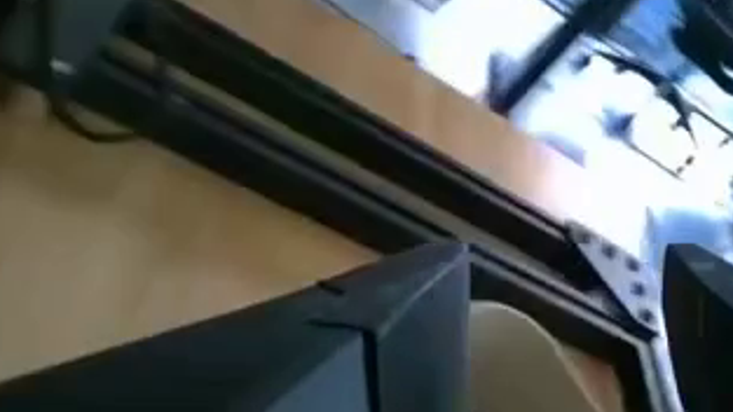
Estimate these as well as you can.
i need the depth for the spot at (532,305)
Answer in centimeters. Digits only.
37.5
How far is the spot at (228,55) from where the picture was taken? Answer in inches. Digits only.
14.0
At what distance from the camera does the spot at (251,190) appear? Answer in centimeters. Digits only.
33.4
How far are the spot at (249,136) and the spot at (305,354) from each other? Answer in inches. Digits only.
10.9
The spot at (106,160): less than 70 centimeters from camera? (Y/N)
Y
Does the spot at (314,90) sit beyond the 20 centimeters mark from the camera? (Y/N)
Y
